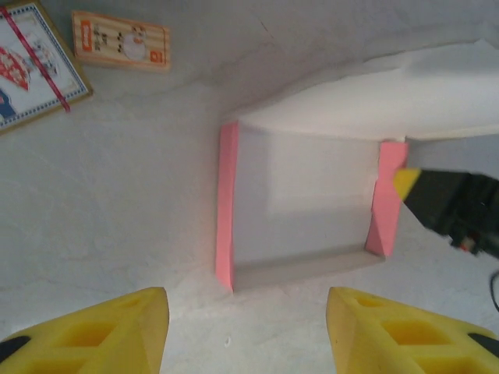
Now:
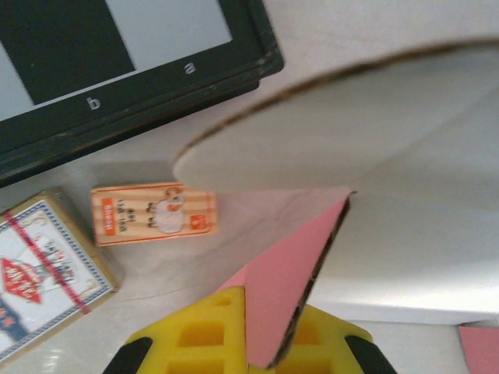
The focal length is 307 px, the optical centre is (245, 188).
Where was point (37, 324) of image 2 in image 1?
[24, 107]
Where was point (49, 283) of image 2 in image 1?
[36, 74]
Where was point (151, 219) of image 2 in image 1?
[120, 46]
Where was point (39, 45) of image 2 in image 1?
out of view
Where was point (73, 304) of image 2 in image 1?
[55, 97]
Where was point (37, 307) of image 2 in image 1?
[24, 93]
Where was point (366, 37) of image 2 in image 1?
out of view
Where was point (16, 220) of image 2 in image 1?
[10, 14]
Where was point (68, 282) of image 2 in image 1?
[52, 77]
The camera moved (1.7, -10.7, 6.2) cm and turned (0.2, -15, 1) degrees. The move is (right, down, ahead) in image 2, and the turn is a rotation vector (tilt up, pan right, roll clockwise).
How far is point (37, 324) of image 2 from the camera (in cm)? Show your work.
Match in image 1: (24, 107)
Lens distortion: small
Corrected for the turn = (24, 107) rotated by (-0.2, 15, -1) degrees = (128, 122)
Shift in y = 122 - 324 = -202 px
Pixels from centre = 122 - 188 = -66 px
Depth = (focal length * move down - pixels from centre * move ahead) / shift = (307 * (-10.7) - (-66) * 6.2) / (-202) = (-3284.9 - (-409.2)) / (-202) = -2875.7 / (-202) = 14.2 cm
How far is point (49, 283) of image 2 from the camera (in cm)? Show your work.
Match in image 1: (36, 74)
Lens distortion: small
Corrected for the turn = (36, 74) rotated by (-0.2, 15, -1) degrees = (136, 92)
Shift in y = 92 - 283 = -191 px
Pixels from centre = 92 - 188 = -96 px
Depth = (focal length * move down - pixels from centre * move ahead) / shift = (307 * (-10.7) - (-96) * 6.2) / (-191) = (-3284.9 - (-595.2)) / (-191) = -2689.7 / (-191) = 14.1 cm
